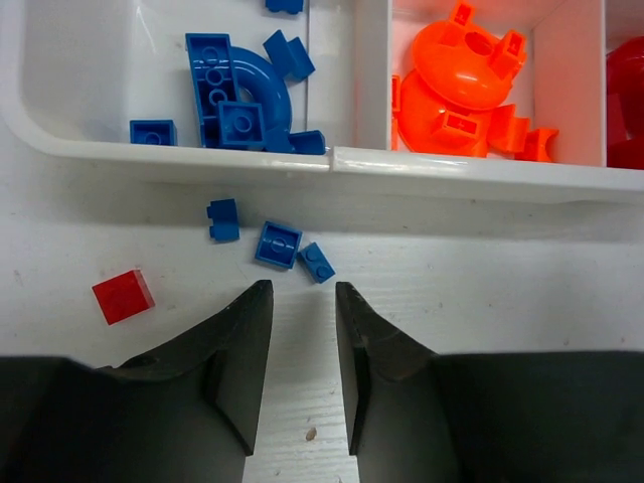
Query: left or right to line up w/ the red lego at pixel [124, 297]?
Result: That's left.
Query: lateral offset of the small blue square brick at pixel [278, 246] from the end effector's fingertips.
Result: About 1.3 cm left.
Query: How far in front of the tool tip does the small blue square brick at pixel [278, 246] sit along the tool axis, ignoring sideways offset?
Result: Around 1.8 cm forward.
